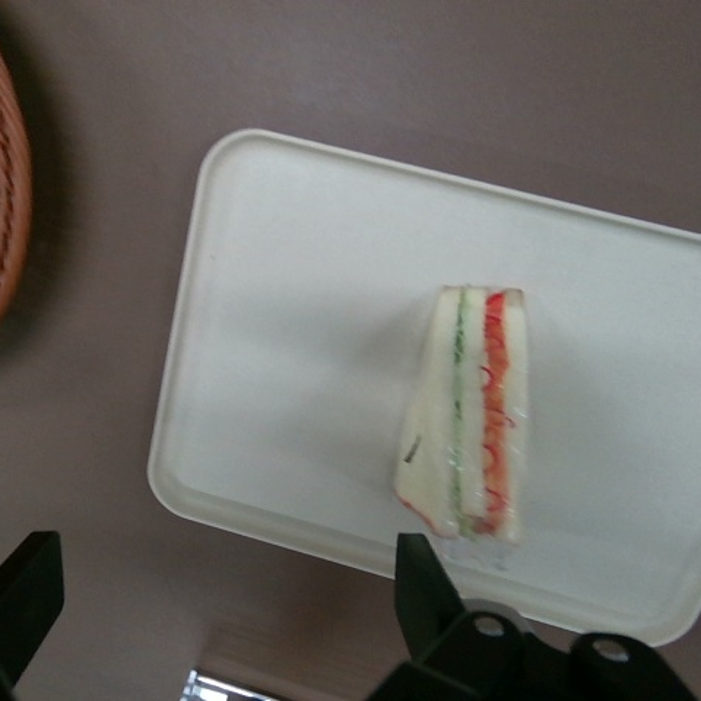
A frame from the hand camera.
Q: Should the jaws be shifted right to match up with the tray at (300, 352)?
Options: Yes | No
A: Yes
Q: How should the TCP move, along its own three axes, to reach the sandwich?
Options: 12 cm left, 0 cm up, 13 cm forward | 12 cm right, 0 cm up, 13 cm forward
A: 12 cm right, 0 cm up, 13 cm forward
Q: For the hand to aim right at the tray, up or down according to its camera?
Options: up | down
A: up
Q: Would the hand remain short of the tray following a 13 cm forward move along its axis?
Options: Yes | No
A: Yes
